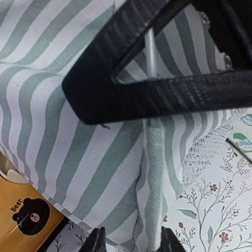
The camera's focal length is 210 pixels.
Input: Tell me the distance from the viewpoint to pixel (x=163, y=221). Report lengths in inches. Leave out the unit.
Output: 10.8
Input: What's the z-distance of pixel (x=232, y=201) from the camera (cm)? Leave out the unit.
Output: 29.3
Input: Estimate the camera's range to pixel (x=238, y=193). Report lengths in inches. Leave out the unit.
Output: 12.0
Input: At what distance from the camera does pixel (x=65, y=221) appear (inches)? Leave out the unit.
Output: 10.6
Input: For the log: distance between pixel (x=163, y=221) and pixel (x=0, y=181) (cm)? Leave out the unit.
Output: 24.1
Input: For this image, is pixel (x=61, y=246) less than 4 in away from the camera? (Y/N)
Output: N
